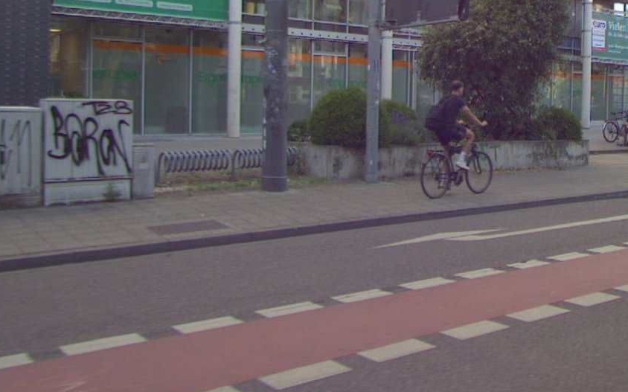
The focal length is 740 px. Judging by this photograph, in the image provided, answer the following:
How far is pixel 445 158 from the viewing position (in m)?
12.1

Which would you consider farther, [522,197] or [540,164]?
[540,164]

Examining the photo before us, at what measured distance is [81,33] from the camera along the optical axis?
2058cm

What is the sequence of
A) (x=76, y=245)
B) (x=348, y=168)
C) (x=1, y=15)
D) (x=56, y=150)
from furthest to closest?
1. (x=1, y=15)
2. (x=348, y=168)
3. (x=56, y=150)
4. (x=76, y=245)

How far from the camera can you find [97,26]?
2114cm

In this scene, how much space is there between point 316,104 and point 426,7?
2.82 meters

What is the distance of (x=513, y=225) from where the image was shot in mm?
9754

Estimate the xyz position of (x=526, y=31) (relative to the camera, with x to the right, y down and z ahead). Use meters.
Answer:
(4.56, -3.38, 15.23)

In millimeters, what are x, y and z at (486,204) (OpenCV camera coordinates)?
(2718, 143, 11455)

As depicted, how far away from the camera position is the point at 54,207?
10261 mm

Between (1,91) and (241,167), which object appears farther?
(1,91)

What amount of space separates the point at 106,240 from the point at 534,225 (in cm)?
528

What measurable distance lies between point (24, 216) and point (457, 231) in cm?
534

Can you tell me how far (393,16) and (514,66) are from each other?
4446mm

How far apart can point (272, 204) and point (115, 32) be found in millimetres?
13367

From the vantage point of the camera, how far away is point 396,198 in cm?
1151

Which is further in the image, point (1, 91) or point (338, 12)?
point (338, 12)

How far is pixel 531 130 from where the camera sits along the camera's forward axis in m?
16.6

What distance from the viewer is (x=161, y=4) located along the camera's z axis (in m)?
20.1

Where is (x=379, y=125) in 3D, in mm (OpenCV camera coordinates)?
(1219, -1255, 13663)

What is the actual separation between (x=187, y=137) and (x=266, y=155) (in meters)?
8.31

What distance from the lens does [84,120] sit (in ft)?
35.0

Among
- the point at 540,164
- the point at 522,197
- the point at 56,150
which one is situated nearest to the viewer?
the point at 56,150
